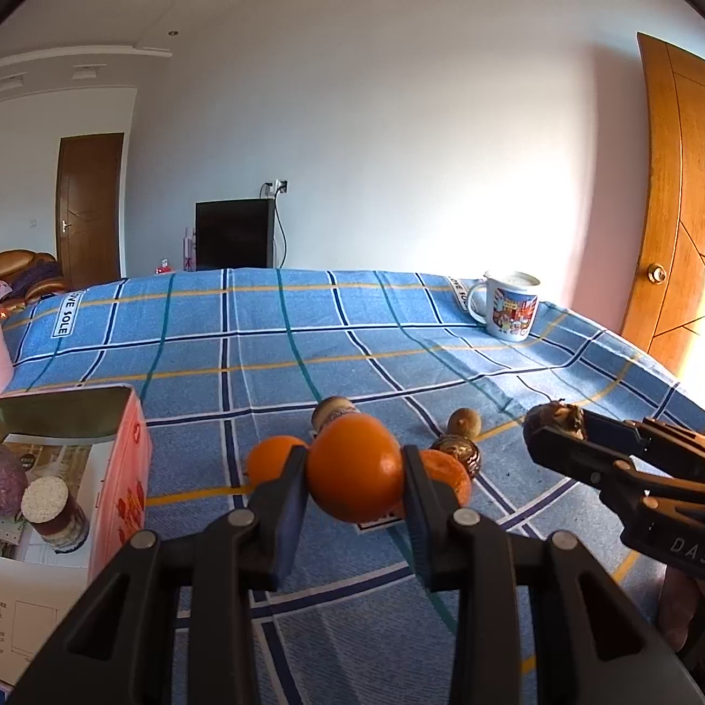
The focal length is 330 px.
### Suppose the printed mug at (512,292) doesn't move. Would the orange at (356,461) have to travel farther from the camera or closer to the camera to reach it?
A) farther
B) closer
A

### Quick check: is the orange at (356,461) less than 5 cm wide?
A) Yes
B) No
A

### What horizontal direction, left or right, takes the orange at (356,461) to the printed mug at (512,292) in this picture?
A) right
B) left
A

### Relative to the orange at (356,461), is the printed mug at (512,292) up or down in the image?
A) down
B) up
B

